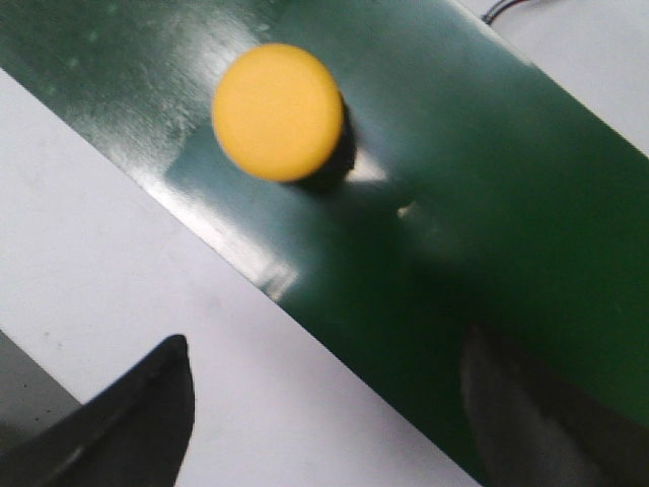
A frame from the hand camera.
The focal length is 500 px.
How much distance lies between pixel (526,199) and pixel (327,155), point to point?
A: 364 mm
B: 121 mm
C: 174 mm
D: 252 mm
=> B
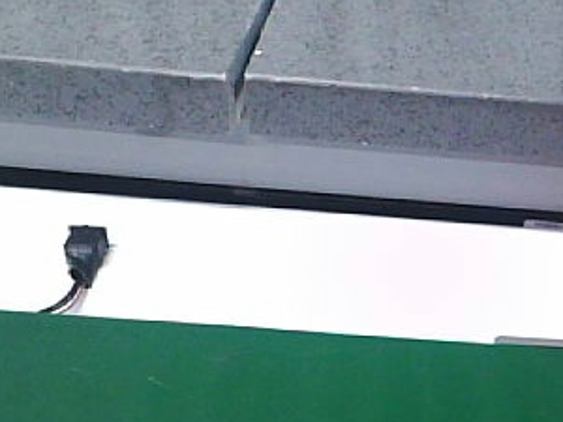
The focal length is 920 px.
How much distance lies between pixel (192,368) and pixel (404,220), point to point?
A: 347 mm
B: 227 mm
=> B
